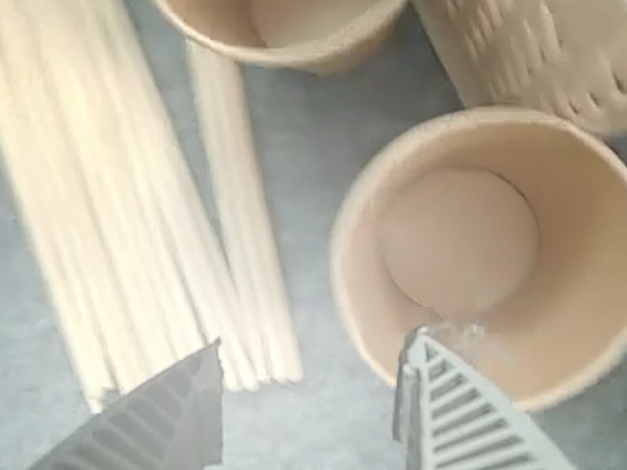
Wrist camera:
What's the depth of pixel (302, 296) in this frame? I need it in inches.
~10.7 inches.
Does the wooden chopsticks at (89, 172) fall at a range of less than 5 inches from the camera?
No.
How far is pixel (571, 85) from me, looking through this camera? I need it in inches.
~7.2 inches.
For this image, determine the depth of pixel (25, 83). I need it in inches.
~10.6 inches.
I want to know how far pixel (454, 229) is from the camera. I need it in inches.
~10.6 inches.
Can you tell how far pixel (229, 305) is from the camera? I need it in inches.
~10.5 inches.
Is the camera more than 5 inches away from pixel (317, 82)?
Yes.
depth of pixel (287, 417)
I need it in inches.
~10.7 inches.
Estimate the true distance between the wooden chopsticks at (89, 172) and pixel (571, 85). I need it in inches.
~6.5 inches.
